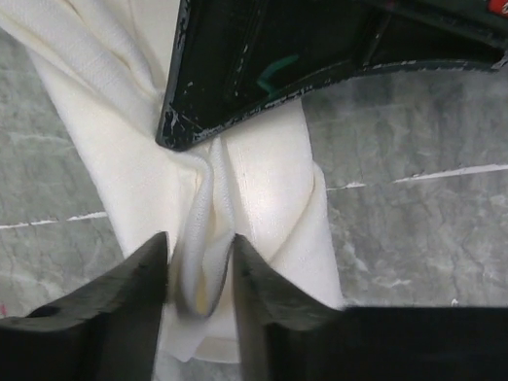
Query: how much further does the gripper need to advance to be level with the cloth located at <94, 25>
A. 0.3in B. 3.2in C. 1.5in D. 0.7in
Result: B
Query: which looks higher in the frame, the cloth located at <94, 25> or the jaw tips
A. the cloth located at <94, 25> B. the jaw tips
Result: A
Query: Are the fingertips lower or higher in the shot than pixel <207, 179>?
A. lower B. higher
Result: A
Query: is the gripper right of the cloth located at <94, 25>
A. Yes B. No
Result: A
